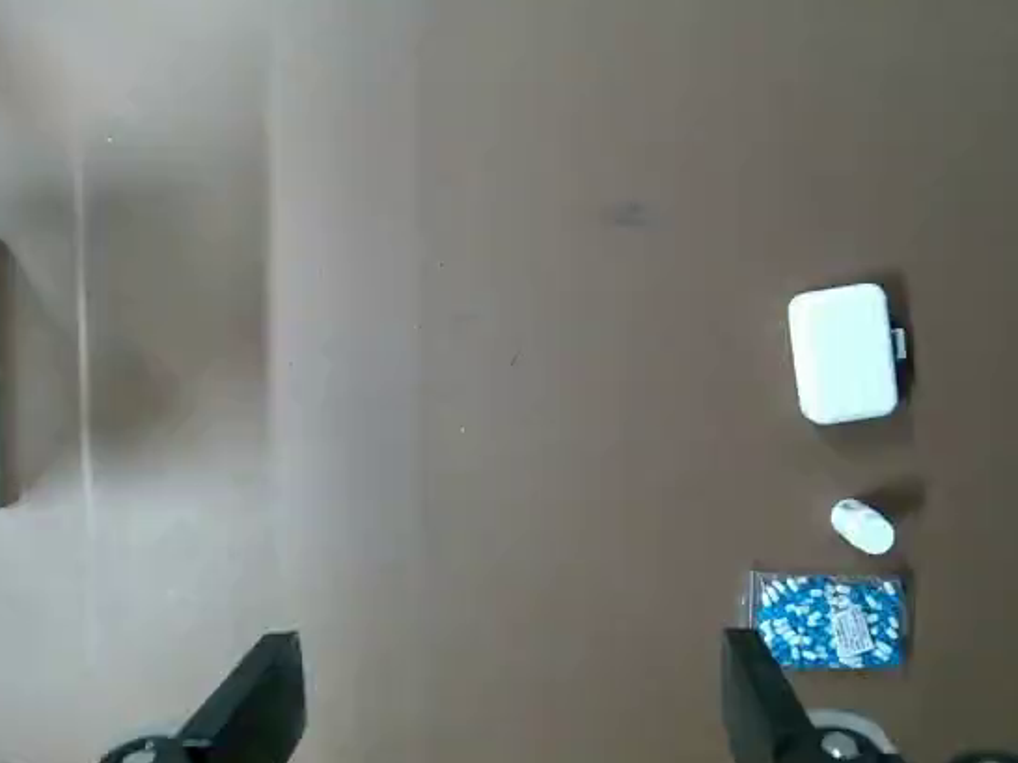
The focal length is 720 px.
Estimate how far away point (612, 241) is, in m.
0.607
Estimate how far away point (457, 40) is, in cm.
59.4
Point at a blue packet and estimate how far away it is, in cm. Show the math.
Position in the image: (819, 622)
Opposite edges: (751, 619), (907, 625)
Size in pixels = √((907 - 751)² + (625 - 619)²) = 156 px
Real size ≈ 13.6 cm
Distance = focal length · real size / size in pixels = 720 · 13.6 / 156 = 62.8 cm
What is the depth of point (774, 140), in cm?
59.8
